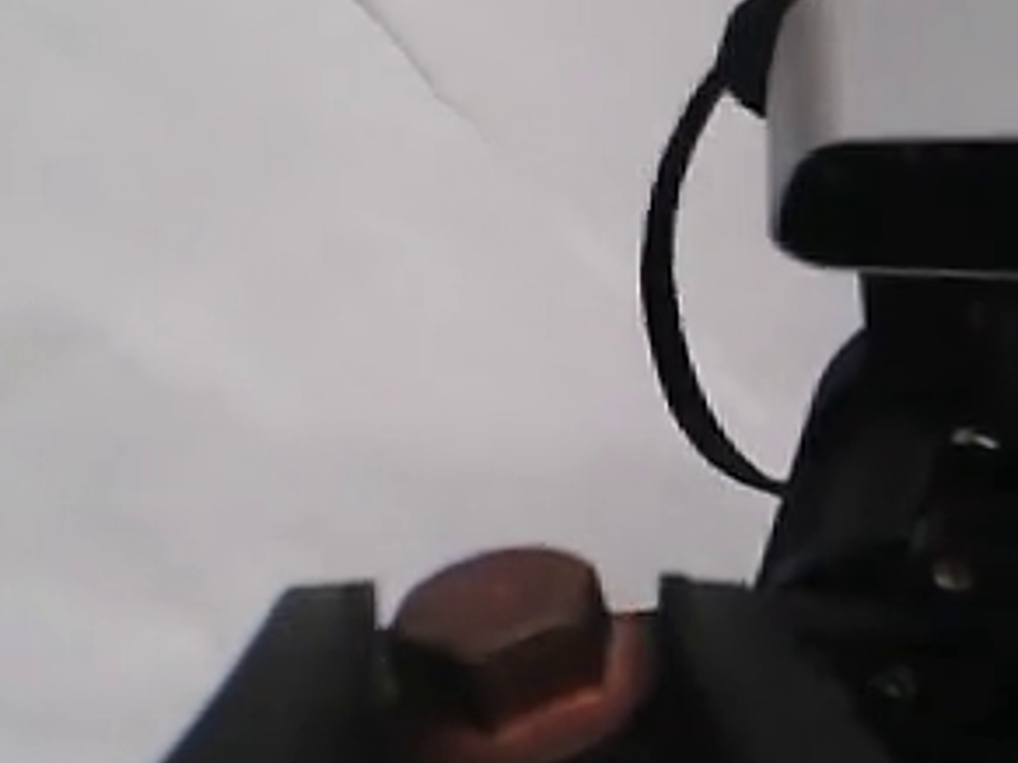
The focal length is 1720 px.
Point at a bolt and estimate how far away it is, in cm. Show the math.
Location: (502, 635)
Edge pixels: (397, 677), (602, 596)
Apparent size = sqrt((602 - 397)^2 + (677 - 596)^2) = 220 px
Actual size ≈ 1.4 cm
Depth = focal length * actual size / apparent size = 1720 * 1.4 / 220 = 10.9 cm
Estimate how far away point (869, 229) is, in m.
0.193
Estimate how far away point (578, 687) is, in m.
0.110
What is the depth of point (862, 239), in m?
0.195
